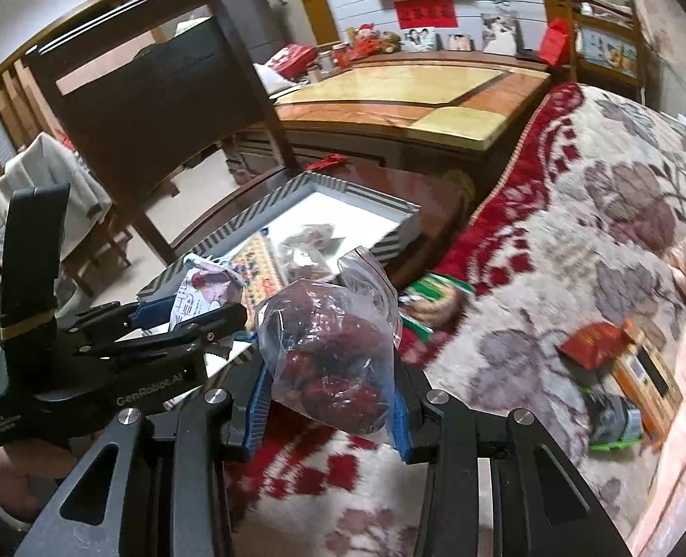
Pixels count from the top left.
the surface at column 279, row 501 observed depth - 0.185 metres.
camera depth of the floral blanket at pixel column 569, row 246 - 0.274 metres.
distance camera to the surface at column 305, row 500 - 0.184 metres.
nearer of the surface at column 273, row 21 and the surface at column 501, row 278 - The surface at column 501, row 278.
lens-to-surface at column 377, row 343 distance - 0.103 metres.
